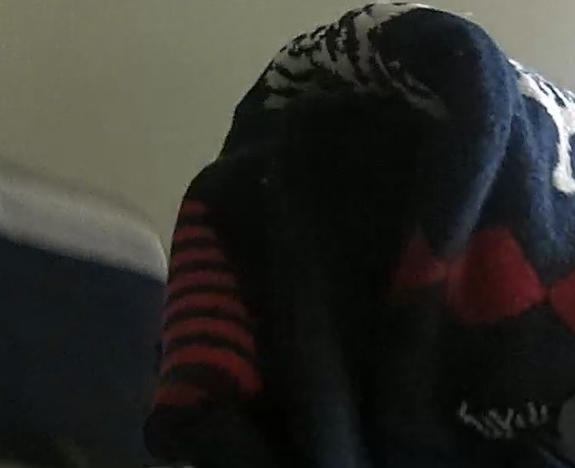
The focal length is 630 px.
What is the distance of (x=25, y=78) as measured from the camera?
1.403ft

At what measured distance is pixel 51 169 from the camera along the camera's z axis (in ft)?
1.503

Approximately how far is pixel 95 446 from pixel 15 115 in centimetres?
27.3

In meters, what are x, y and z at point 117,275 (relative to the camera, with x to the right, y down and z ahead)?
(-0.099, 0.022, 0.357)

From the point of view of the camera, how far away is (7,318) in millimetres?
285

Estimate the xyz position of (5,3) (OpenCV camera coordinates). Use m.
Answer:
(-0.209, -0.165, 0.404)

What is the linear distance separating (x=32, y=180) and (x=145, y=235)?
125 mm

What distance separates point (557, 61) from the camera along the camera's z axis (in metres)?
0.434

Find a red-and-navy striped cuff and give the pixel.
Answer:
(206, 296)

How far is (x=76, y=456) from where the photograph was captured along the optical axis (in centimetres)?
27.3

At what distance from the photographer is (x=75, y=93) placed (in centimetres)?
43.6

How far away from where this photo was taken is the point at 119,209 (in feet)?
1.559

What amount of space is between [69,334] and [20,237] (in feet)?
0.219

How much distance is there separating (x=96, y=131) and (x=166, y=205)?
0.258 feet

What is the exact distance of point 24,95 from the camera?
1.420 feet
